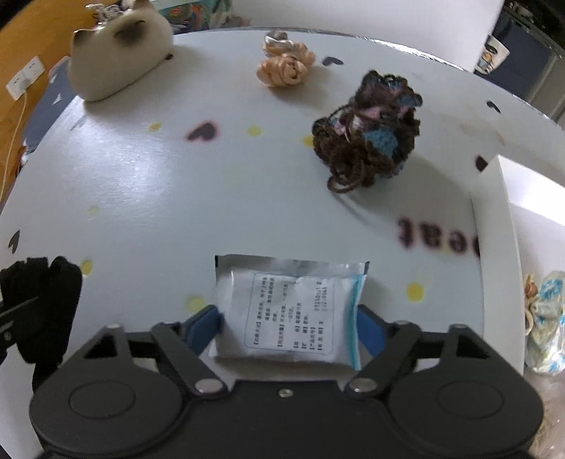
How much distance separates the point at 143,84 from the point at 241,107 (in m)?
0.174

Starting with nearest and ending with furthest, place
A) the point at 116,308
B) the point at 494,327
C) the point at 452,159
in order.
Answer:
1. the point at 494,327
2. the point at 116,308
3. the point at 452,159

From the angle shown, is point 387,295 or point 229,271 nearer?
point 229,271

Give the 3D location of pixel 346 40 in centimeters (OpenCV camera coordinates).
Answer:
(9.2, -32.1, 31.2)

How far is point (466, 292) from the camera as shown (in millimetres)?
164

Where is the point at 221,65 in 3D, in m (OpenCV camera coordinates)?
(-0.086, -0.232, 0.274)

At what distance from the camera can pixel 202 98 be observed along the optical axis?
246mm

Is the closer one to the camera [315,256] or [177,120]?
[315,256]

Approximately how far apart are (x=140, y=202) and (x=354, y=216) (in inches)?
6.80

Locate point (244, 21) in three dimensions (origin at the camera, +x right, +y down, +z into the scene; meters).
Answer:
(-0.195, -1.002, 0.843)

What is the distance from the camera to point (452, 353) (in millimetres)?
65

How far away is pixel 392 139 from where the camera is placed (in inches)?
6.11

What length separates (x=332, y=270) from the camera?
0.475 feet

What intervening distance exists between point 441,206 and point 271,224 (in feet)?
0.463

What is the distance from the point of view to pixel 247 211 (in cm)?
18.9

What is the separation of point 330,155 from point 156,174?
0.487 ft

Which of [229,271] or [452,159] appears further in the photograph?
[452,159]

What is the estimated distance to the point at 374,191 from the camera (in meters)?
0.197

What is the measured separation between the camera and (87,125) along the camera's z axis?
24.4 centimetres

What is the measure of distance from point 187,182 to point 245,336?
0.446ft

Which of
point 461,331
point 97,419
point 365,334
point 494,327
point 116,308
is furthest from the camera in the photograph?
point 116,308

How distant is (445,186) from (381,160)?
0.091 meters

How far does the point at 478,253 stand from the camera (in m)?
0.176
